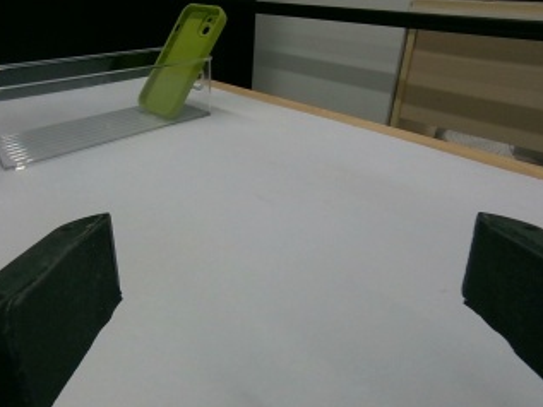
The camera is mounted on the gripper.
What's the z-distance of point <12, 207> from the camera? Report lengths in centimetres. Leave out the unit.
27.9

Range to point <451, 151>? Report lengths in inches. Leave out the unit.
19.0

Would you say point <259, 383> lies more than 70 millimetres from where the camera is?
yep

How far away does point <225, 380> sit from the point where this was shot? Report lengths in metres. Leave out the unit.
0.166

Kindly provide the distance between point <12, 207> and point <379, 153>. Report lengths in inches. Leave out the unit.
13.7

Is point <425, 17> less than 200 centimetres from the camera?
yep

